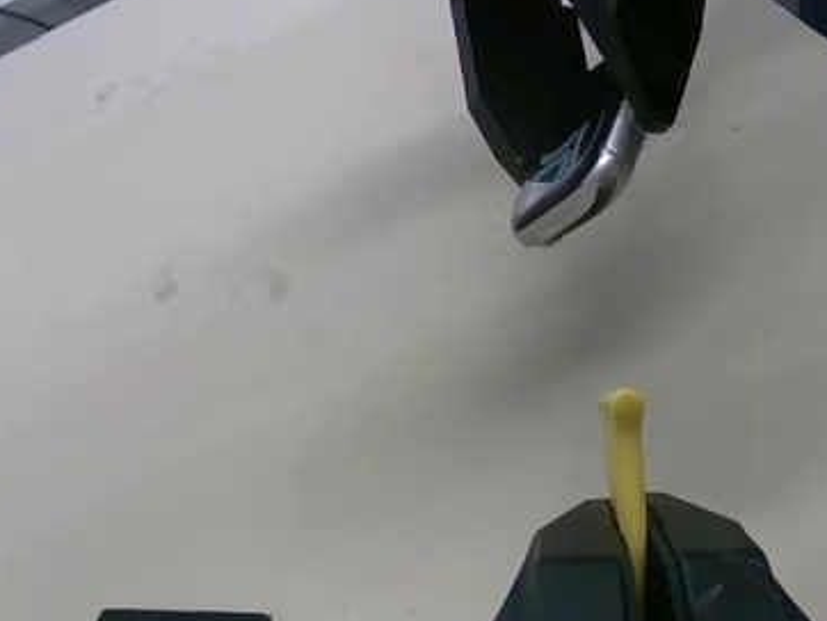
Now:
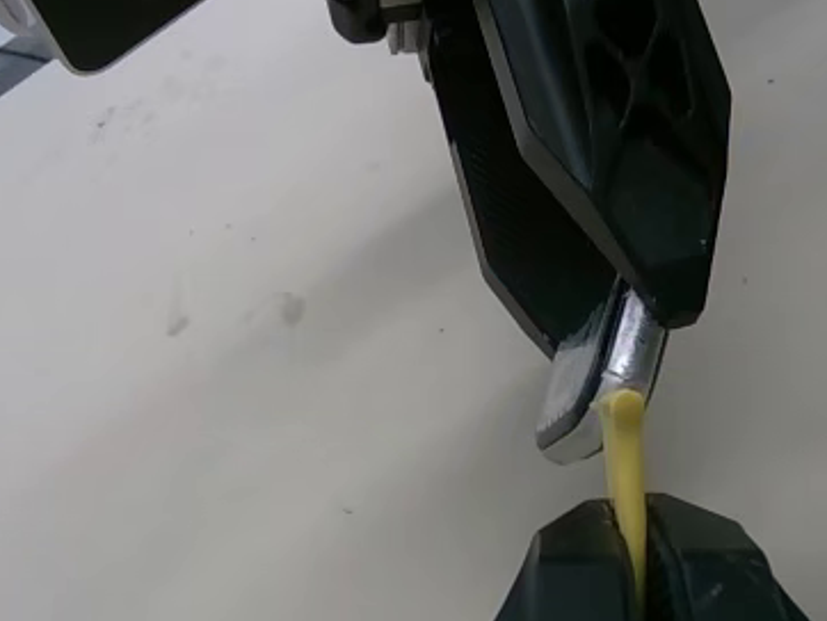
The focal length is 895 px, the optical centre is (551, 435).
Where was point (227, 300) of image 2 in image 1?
[216, 274]
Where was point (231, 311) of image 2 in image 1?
[220, 285]
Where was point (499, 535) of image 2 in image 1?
[452, 507]
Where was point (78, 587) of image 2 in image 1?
[50, 525]
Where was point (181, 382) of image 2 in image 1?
[165, 346]
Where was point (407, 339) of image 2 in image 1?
[385, 326]
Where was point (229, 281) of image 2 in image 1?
[220, 257]
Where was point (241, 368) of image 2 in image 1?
[224, 338]
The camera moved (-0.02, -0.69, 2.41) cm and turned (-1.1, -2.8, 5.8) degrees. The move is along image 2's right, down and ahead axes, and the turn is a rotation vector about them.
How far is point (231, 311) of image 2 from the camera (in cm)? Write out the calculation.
Same point in image 1: (220, 285)
Lens distortion: small
With the camera's turn undone = (220, 285) rotated by (1.1, 2.8, -5.8) degrees = (254, 302)
Disparity in x = 254 - 231 = 23 px
Pixels from centre = 254 - 551 = -297 px
Depth = (focal length · move right - pixels from centre · move ahead) / disparity = (895 · (-0.02) - (-297) · 2.41) / 23 = (-17.9 - (-715.77)) / 23 = 697.87 / 23 = 30.3 cm
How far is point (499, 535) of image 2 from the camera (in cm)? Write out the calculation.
Same point in image 1: (452, 507)
Lens distortion: small
With the camera's turn undone = (452, 507) rotated by (1.1, 2.8, -5.8) degrees = (503, 497)
Disparity in y = 497 - 535 = -38 px
Pixels from centre = 497 - 435 = 62 px
Depth = (focal length · move down - pixels from centre · move ahead) / disparity = (895 · (-0.69) - 62 · 2.41) / (-38) = (-617.55 - 149.42) / (-38) = -766.97 / (-38) = 20.2 cm
